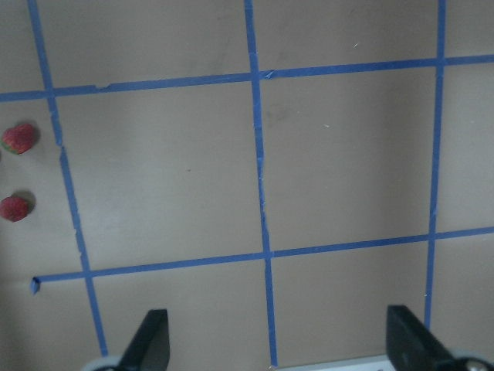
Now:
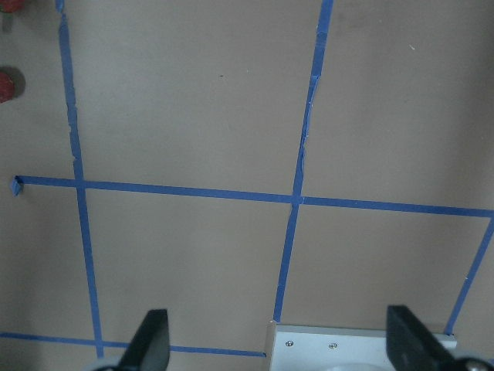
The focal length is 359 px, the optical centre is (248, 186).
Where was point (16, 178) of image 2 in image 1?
[34, 278]
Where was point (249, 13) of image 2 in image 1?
[202, 123]
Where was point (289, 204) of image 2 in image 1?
[263, 259]
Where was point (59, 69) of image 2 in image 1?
[63, 186]
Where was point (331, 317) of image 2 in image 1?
[321, 353]
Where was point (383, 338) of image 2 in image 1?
[370, 364]
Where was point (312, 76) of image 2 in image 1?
[258, 158]
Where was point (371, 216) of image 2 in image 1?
[331, 257]
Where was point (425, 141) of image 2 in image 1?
[357, 190]
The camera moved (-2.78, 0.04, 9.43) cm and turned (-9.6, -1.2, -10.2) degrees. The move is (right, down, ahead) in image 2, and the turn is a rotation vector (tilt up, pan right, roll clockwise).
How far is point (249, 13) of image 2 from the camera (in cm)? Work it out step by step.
Match in image 1: (202, 123)
Lens distortion: small
With the camera's turn undone = (202, 123) rotated by (9.6, 1.2, 10.2) degrees = (226, 52)
Disparity in y = 52 - 13 = 39 px
Pixels from centre = 52 - 186 = -134 px
Depth = (focal length · move down - pixels from centre · move ahead) / disparity = (359 · 0.04 - (-134) · 9.43) / 39 = (14.36 - (-1263.62)) / 39 = 1277.98 / 39 = 32.8 cm
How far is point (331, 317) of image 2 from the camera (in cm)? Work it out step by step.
Match in image 1: (321, 353)
Lens distortion: small
With the camera's turn undone = (321, 353) rotated by (9.6, 1.2, 10.2) degrees = (300, 295)
Disparity in x = 300 - 331 = -31 px
Pixels from centre = 300 - 248 = 52 px
Depth = (focal length · move right - pixels from centre · move ahead) / disparity = (359 · (-2.78) - 52 · 9.43) / (-31) = (-998.02 - 490.36) / (-31) = -1488.38 / (-31) = 48.0 cm
